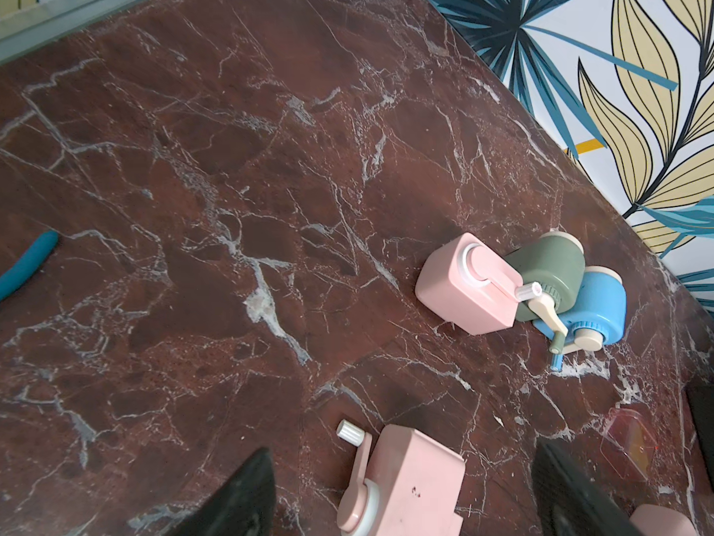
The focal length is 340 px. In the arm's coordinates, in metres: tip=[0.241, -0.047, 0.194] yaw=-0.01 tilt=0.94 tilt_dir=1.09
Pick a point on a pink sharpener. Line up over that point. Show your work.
Pink sharpener: pixel (410, 494)
Where the gripper would land: (272, 417)
Error right in the picture ≈ 0.079 m
Error up in the picture ≈ -0.042 m
Picture right, in the arm's axes = (cos(yaw), sin(yaw)) = (cos(-0.01), sin(-0.01)) = (1.000, -0.010)
Picture up, in the arm's axes = (-sin(yaw), cos(yaw)) = (0.010, 1.000)
Move = error right × picture right + error up × picture up = 0.079 × (1.000, -0.010) + (-0.042) × (0.010, 1.000) = (0.079, -0.043) m
Goal = tip + move = (0.241, -0.047) + (0.079, -0.043) = (0.320, -0.090) m
Distance to move = √(0.079² + (-0.043)²) = 0.090 m
Lined up already (within 0.02 m)? 0.090 ≥ 0.02, so no
